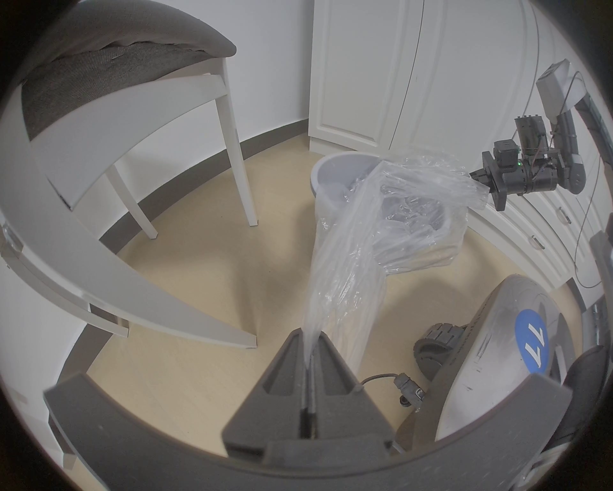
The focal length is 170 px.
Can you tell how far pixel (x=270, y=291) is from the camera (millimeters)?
The depth is 373 mm.

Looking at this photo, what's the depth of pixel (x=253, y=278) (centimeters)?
It's 38.8 cm away.

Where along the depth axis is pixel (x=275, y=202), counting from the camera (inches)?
I'd say 21.8 in.

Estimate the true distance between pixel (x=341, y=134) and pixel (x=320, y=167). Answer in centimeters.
About 55.0 cm apart.

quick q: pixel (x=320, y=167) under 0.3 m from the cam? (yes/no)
Yes

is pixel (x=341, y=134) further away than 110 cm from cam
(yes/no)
No

